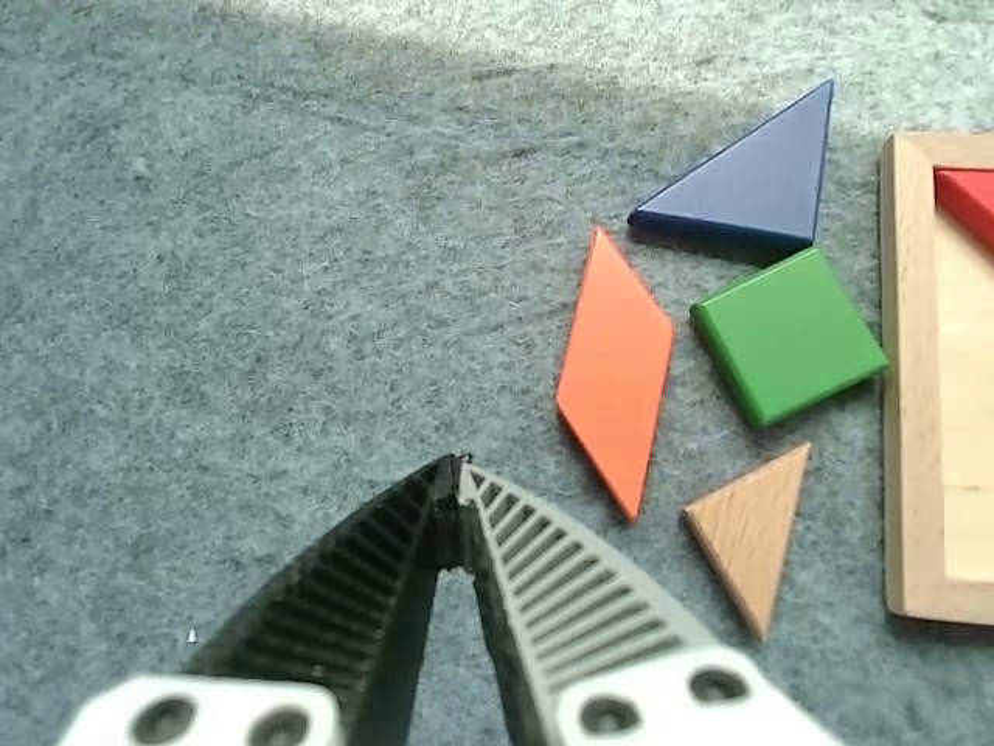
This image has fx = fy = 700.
Prompt: Is the green square thinner than 6.5 centimeters across?
Response: yep

Prompt: what move in the camera's directions, left/right, up/down and forward/back, gets the orange parallelogram at pixel x=612, y=379 to where the green square at pixel x=785, y=333 is? No need to be exact.
Response: right: 4 centimeters / up: 1 centimeter / back: 0 centimeters

Prompt: Which vertical direction in the frame gets the green square over to the tan triangle at pixel x=740, y=521?
Response: down

Prompt: Judging by the image, which way, down or up, should the orange parallelogram go to reach the dark blue triangle at pixel x=754, y=195?
Response: up

Prompt: what sideways direction should the dark blue triangle at pixel x=754, y=195 move in to be centred in the image horizontally?
Response: left

